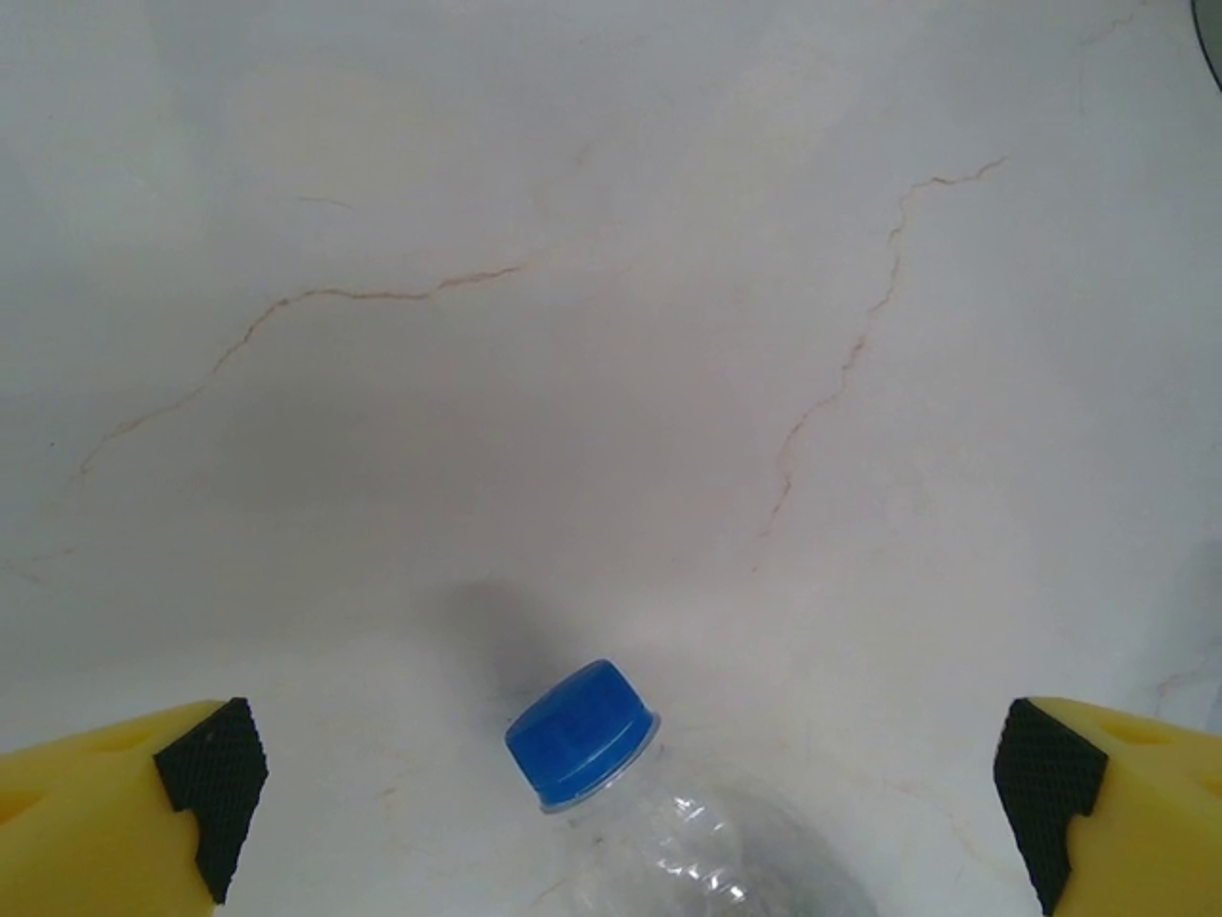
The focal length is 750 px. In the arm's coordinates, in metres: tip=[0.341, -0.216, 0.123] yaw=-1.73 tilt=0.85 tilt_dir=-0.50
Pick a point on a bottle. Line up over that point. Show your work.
Bottle: at (669, 835)
Where the gripper would land: (473, 731)
Gap right in the picture ≈ 0.053 m
Gap up in the picture ≈ -0.026 m
Picture right, in the arm's axes = (cos(yaw), sin(yaw)) = (cos(-1.73), sin(-1.73)) = (-0.159, -0.987)
Picture up, in the arm's axes = (-sin(yaw), cos(yaw)) = (0.987, -0.159)
Move = gap right × picture right + gap up × picture up = 0.053 × (-0.159, -0.987) + (-0.026) × (0.987, -0.159) = (-0.034, -0.048) m
New position = tip + move = (0.341, -0.216) + (-0.034, -0.048) = (0.307, -0.264) m
Distance to move = √((-0.034)² + (-0.048)²) = 0.059 m
Lined up before moving (within 0.02 m)? 0.059 ≥ 0.02, so no
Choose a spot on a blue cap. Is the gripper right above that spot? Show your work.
Blue cap: at (587, 726)
Where the gripper would land: (473, 731)
Gap right in the picture ≈ 0.016 m
Gap up in the picture ≈ 0.002 m
Picture right, in the arm's axes = (cos(yaw), sin(yaw)) = (cos(-1.73), sin(-1.73)) = (-0.159, -0.987)
Picture up, in the arm's axes = (-sin(yaw), cos(yaw)) = (0.987, -0.159)
Move = gap right × picture right + gap up × picture up = 0.016 × (-0.159, -0.987) + 0.002 × (0.987, -0.159) = (-0.001, -0.016) m
New position = tip + move = (0.341, -0.216) + (-0.001, -0.016) = (0.340, -0.232) m
Distance to move = √((-0.001)² + (-0.016)²) = 0.016 m
Lined up (within 0.02 m)? 0.016 < 0.02, so yes
